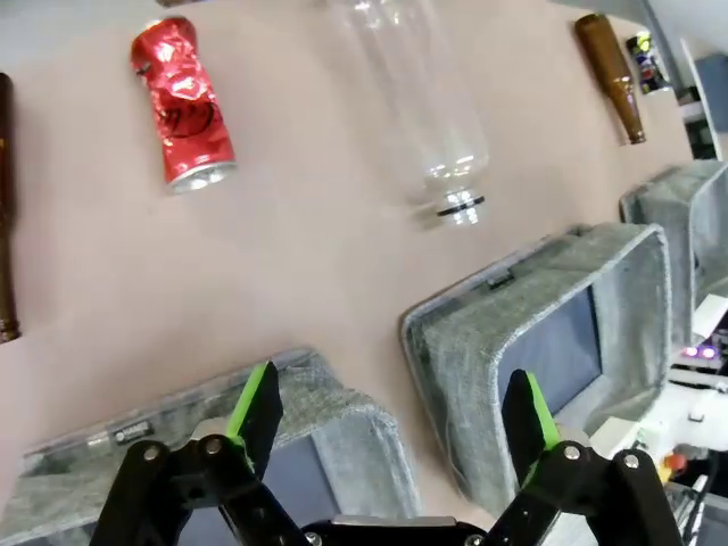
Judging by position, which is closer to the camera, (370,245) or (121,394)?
(121,394)

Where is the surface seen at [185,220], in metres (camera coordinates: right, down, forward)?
(-0.150, -0.059, 0.303)

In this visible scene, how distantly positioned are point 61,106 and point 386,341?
36.5 cm

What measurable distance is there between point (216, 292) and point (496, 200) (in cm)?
30.4

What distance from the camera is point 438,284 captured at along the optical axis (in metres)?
0.392

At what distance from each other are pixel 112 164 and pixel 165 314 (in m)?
0.133

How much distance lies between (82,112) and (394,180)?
29.6 centimetres

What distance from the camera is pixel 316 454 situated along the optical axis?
32.8cm

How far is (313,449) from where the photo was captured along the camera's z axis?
0.332 metres

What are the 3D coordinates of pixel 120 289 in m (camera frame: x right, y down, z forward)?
(-0.197, -0.003, 0.279)

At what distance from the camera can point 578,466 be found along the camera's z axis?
0.089 metres

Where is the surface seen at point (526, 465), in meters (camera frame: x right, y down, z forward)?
(0.046, 0.051, 0.109)

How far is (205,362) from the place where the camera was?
0.302 meters

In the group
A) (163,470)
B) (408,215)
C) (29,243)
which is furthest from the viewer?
(408,215)

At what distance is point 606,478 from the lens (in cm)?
8.8

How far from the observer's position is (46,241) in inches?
9.94

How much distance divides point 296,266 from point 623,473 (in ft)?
0.964

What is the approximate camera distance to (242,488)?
0.284 feet

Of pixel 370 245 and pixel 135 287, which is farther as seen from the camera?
pixel 370 245

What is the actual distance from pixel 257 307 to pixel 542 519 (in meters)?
0.284

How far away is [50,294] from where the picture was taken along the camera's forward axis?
0.253 metres

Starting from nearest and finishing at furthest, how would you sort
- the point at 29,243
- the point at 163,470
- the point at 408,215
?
1. the point at 163,470
2. the point at 29,243
3. the point at 408,215
